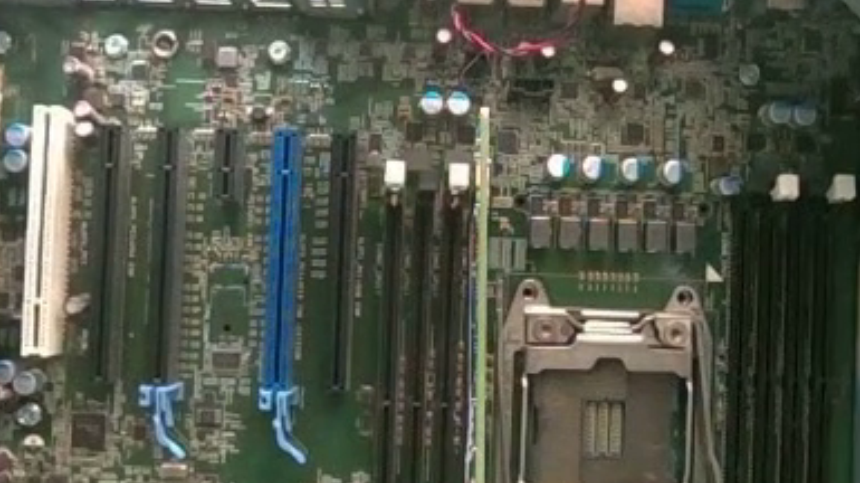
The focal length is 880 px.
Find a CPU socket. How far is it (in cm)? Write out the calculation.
Position in the image: (597, 385)
Edges: (500, 419), (701, 431)
Size in the image = √((701 − 500)² + (431 − 419)²) = 201 px
Physical size ≈ 7.2 cm
Distance = focal length × physical size ÷ size in the image = 880 × 7.2 ÷ 201 = 31.5 cm
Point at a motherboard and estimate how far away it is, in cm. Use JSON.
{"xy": [333, 296], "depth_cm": 31.0}
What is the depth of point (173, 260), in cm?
31.0
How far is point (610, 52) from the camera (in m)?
0.322
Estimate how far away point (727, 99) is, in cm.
32.3
